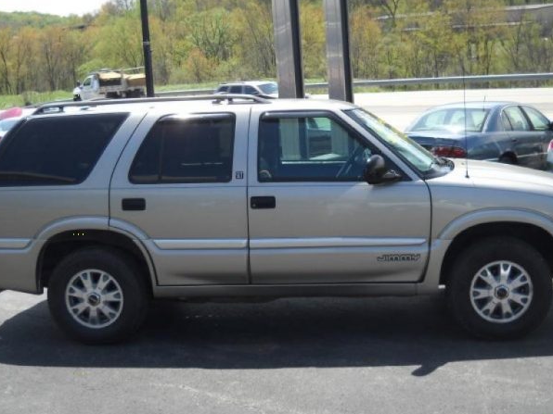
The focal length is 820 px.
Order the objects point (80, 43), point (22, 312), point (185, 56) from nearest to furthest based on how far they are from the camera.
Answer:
point (22, 312) < point (185, 56) < point (80, 43)

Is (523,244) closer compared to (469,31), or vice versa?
(523,244)

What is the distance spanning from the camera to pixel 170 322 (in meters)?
7.00

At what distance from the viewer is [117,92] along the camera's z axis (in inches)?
1642

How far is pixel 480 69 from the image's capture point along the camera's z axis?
3387 cm

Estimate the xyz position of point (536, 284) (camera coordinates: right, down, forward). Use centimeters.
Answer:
(188, 56, 600)

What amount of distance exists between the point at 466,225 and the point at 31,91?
50.5 metres

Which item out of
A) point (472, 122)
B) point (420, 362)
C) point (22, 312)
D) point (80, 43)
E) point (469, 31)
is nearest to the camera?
point (420, 362)

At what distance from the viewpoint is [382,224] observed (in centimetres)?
606

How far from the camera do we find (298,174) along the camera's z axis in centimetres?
618

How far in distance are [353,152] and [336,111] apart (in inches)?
14.3

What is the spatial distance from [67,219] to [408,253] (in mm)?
2577

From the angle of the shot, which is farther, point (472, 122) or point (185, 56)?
point (185, 56)

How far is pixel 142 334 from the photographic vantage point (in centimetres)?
667

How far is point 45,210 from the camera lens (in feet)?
20.5

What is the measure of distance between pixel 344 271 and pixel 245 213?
2.80 ft

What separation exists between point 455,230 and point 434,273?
1.19 feet

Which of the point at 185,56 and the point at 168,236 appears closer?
the point at 168,236

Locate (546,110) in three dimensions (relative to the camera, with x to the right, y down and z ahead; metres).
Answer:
(7.73, -2.77, 23.69)

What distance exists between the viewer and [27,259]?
6.33 metres

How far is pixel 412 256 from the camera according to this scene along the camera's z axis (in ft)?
19.8

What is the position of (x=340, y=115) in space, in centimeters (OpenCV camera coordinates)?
(49, -70, 630)

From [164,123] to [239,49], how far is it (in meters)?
32.9
